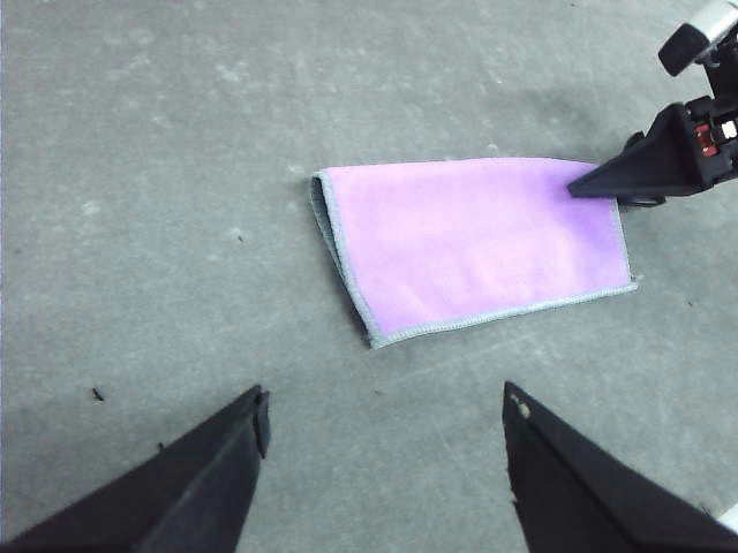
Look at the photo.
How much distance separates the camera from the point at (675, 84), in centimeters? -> About 61.7 cm from the camera.
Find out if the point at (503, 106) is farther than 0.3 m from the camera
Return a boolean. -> True
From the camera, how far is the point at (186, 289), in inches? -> Approximately 11.3 in.
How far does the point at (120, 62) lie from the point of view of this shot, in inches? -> I'd estimate 13.8 in.
